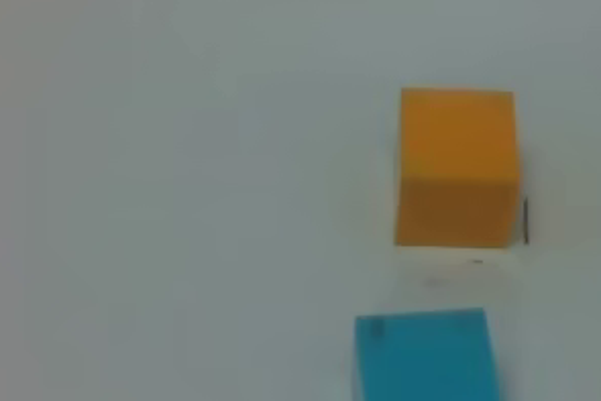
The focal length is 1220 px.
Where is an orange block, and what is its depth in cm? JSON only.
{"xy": [461, 180], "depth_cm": 40.7}
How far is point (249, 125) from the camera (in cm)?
47.3
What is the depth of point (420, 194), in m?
0.41
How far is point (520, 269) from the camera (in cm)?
43.2
